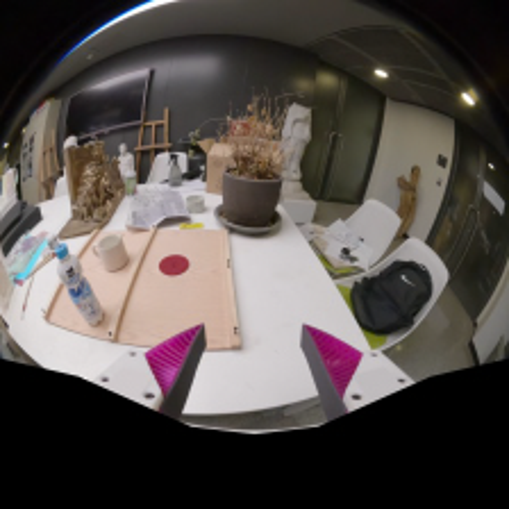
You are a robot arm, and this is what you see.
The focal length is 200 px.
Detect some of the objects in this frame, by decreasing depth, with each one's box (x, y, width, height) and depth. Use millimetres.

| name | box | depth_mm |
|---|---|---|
| brown sculpture | [395, 166, 25, 70] | 2368 |
| wooden easel | [134, 107, 36, 75] | 1982 |
| white chair | [145, 152, 44, 32] | 1654 |
| white chair | [345, 200, 55, 66] | 1239 |
| cardboard box | [207, 143, 29, 52] | 906 |
| black backpack | [352, 261, 80, 73] | 764 |
| potted dried plant | [223, 95, 66, 132] | 626 |
| red round coaster | [159, 254, 30, 21] | 537 |
| white mug | [93, 234, 37, 39] | 442 |
| wooden board | [45, 230, 196, 120] | 401 |

